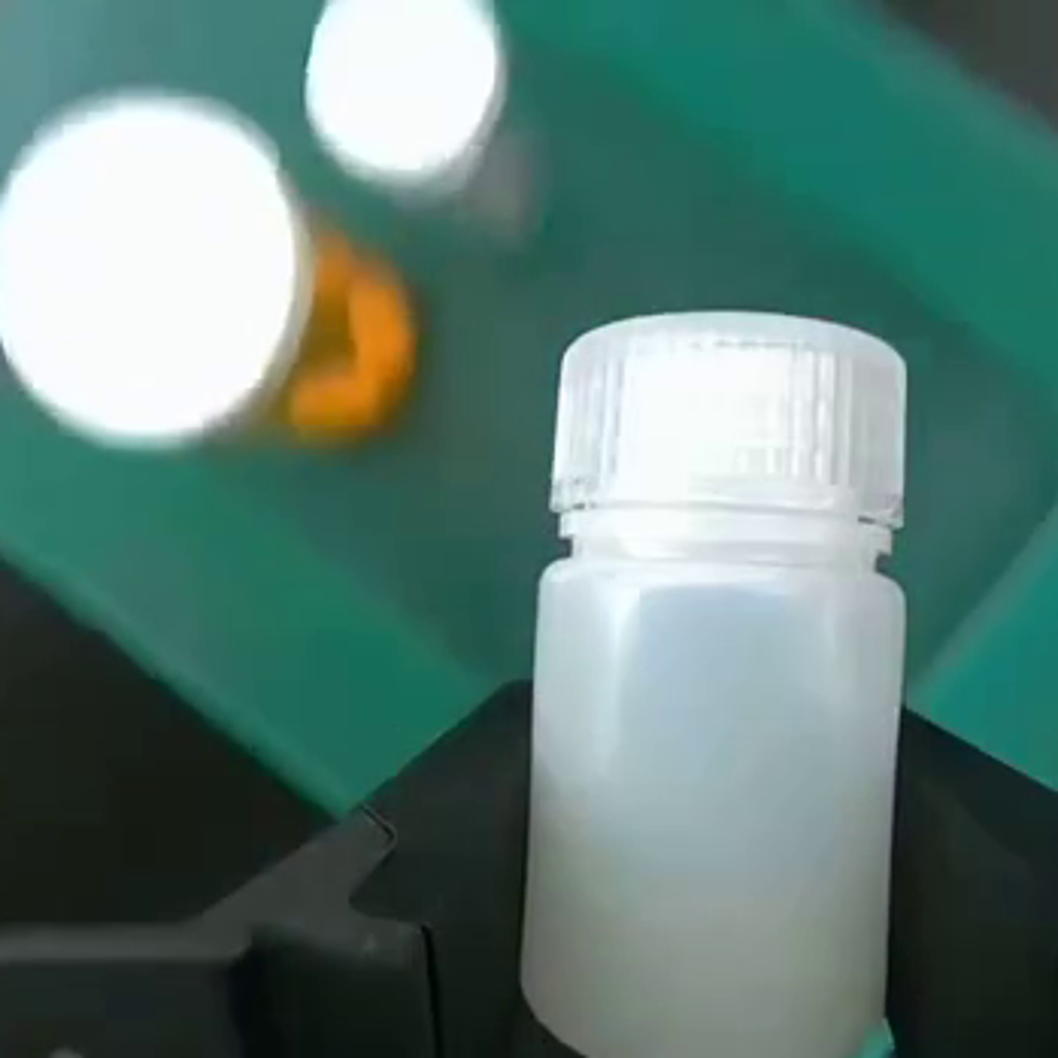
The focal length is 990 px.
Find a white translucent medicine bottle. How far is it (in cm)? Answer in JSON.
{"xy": [719, 698], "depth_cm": 7.6}
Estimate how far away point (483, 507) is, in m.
0.194
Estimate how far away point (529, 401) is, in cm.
19.1
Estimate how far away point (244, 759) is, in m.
0.204
